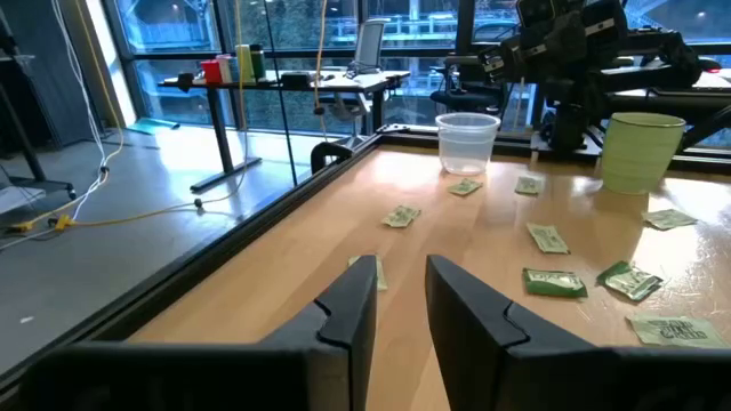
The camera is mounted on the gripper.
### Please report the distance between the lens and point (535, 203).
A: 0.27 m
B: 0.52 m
B

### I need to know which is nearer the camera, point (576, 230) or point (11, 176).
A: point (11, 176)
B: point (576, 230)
B

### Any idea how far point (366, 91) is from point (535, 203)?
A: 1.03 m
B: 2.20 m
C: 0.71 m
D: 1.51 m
D

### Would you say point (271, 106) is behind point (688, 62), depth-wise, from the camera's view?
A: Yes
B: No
A

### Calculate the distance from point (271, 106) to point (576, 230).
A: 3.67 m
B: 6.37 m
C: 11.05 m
A

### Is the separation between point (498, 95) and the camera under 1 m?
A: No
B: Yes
A

